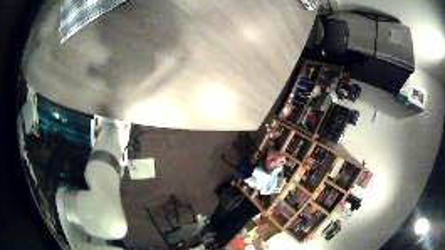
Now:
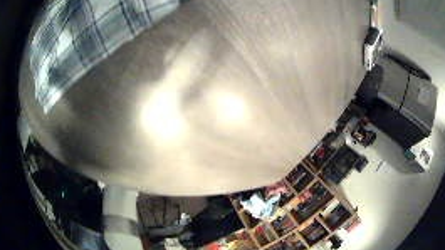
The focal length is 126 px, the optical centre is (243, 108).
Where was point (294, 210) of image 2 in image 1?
[303, 180]
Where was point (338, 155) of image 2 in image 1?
[328, 114]
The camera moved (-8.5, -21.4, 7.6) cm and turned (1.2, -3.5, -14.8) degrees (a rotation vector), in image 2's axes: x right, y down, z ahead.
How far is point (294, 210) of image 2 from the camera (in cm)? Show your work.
Same point in image 1: (303, 180)
Lens distortion: too large to triangulate
Estimated depth ~ 151.2 cm
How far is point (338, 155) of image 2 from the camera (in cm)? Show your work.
Same point in image 1: (328, 114)
Lens distortion: too large to triangulate
Estimated depth ~ 146.6 cm
